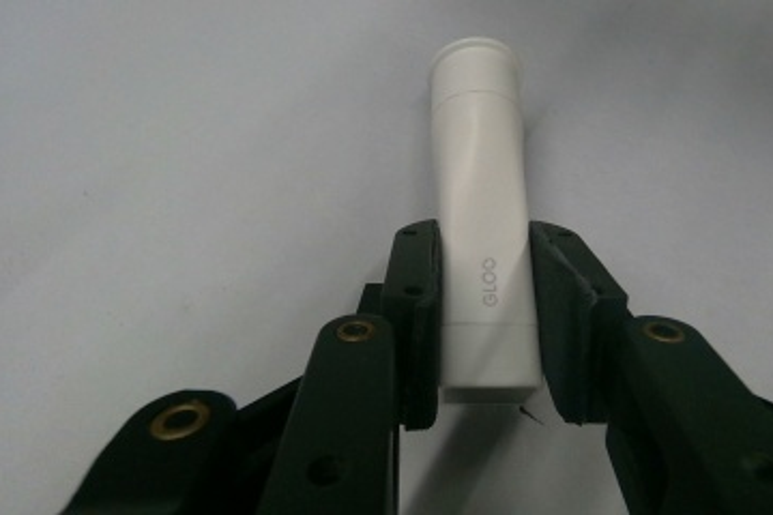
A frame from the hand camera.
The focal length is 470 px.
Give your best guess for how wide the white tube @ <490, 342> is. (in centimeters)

1.8

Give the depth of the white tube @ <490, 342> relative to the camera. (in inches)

3.5

